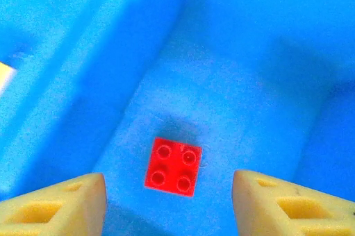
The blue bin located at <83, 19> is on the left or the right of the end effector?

left

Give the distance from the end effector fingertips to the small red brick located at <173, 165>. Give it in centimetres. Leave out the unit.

8.1

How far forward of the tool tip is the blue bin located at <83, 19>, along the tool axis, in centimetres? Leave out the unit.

2.3

